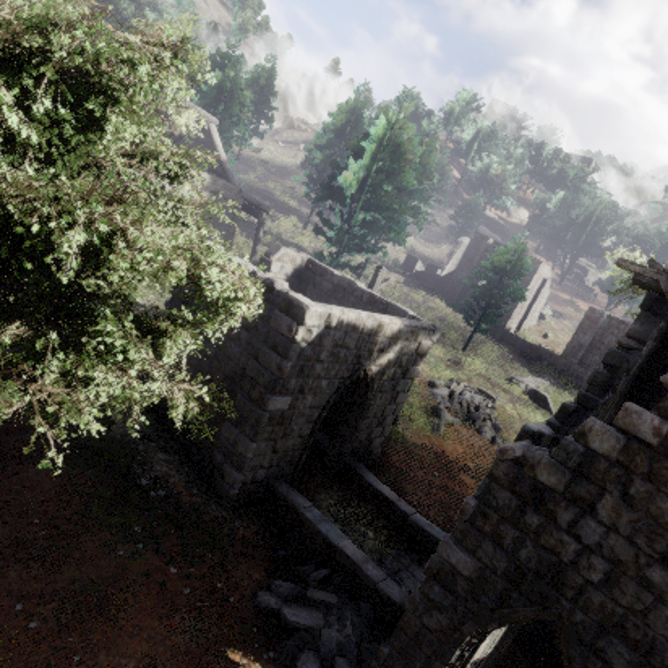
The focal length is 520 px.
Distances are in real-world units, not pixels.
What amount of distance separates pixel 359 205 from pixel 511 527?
22.2m

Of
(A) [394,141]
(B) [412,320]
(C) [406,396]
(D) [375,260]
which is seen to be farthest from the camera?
(D) [375,260]

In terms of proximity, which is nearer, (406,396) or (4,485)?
(4,485)

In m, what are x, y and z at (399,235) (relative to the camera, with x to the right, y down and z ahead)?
(3.31, -4.86, 26.73)

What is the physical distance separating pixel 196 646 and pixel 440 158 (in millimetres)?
55083

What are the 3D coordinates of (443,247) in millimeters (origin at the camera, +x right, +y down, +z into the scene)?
(14002, -10884, 67686)

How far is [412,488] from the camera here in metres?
16.2

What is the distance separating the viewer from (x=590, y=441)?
23.5 feet

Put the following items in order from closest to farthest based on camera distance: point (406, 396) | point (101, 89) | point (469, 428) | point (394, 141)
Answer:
point (101, 89) < point (406, 396) < point (469, 428) < point (394, 141)

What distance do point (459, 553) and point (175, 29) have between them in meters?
8.74

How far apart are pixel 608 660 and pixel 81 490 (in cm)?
966

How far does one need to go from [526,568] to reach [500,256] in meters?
26.4

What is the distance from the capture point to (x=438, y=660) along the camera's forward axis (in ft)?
27.0

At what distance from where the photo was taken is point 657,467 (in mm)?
6695

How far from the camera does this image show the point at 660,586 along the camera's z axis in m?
6.53

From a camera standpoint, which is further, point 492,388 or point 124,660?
point 492,388

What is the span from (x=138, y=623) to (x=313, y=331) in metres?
6.35

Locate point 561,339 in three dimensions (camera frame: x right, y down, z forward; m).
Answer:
(22.17, 0.67, 50.60)

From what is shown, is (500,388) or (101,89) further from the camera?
(500,388)

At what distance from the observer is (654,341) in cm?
1074

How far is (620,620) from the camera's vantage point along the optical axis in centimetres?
676

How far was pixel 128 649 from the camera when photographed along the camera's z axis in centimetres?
779

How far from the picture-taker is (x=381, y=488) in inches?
566
